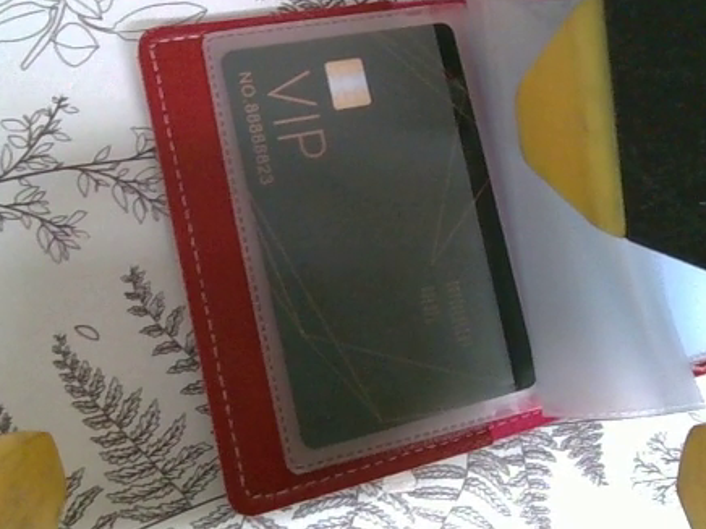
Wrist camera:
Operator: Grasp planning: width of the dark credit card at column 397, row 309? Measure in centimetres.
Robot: roughly 5.3 centimetres
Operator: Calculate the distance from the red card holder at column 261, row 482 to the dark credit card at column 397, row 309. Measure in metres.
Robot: roughly 0.045 metres
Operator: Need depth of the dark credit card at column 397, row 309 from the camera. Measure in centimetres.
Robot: roughly 13.6 centimetres
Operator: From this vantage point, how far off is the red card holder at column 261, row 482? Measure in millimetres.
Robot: roughly 128 millimetres
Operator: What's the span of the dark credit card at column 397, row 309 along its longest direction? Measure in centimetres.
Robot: roughly 8.5 centimetres
